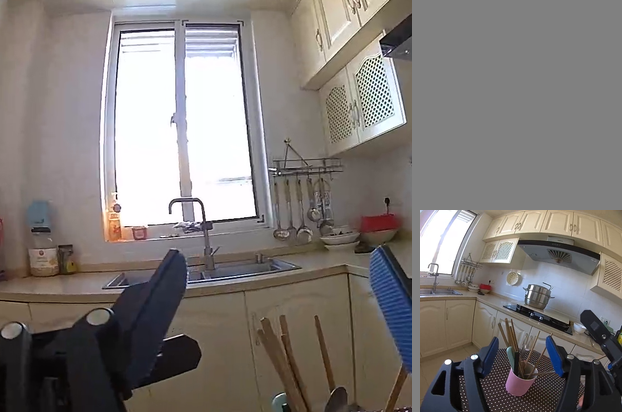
Are the camera and the spot at pixel (188, 120) separated by more than 460 cm? -> no
Would you say the spot at pixel (311, 341) or the spot at pixel (188, 355) is farther from the camera? -> the spot at pixel (311, 341)
Let me check the distance from the spot at pixel (383, 407) to the spot at pixel (278, 252). -> 98.5 cm
At what distance from the camera does the spot at pixel (383, 407) appear? -> 95.3 cm
